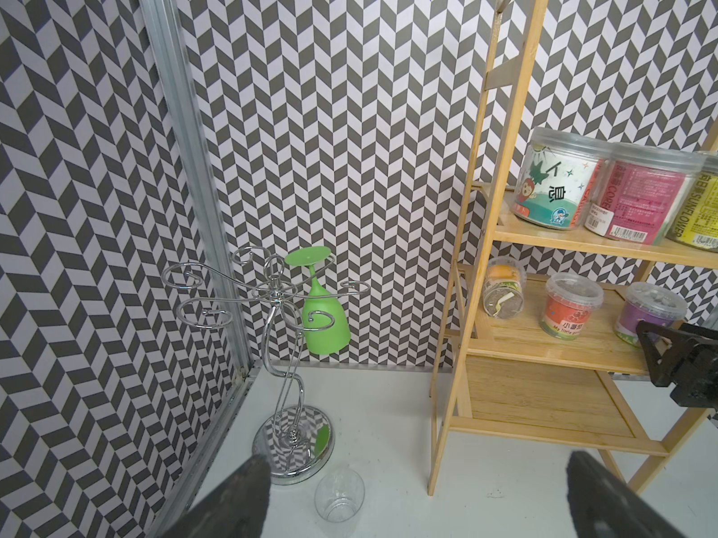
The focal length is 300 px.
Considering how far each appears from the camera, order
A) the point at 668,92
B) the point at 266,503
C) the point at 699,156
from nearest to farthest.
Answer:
the point at 266,503, the point at 699,156, the point at 668,92

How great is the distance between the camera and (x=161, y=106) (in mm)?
526

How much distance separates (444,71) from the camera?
491mm

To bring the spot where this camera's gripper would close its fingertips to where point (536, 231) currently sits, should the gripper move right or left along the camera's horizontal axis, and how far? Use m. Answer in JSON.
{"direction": "right", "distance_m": 0.165}

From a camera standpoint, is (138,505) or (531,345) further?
(138,505)

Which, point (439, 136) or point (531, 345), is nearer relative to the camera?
point (531, 345)

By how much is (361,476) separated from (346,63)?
0.65m

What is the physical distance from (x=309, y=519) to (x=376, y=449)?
153 millimetres

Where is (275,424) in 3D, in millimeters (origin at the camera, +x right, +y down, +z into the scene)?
(-157, 286, 598)

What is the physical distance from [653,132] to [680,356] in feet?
1.39

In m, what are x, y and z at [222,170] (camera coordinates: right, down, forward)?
(-0.246, -0.168, 0.616)

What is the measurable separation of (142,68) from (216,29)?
0.402ft

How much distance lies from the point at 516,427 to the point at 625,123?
52.6 centimetres

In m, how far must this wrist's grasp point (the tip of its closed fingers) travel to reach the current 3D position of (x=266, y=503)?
0.04

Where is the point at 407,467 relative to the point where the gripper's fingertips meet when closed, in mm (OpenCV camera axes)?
(76, 289, 441)

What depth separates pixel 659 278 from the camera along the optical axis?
601mm

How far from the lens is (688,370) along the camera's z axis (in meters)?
0.26

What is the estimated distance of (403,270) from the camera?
2.153 ft

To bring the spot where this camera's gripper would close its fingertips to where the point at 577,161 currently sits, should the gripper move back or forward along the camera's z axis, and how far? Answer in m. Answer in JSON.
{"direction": "forward", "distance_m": 0.179}

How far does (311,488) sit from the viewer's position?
1.681 feet

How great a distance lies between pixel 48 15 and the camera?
0.38 m

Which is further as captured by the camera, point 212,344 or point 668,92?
point 212,344

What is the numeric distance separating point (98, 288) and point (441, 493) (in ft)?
1.91

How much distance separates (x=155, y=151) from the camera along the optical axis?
1.710ft

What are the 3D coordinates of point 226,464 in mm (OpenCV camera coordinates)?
(-228, 325, 553)

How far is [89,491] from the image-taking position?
0.42 meters

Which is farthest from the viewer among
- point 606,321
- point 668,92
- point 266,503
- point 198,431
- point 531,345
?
point 198,431
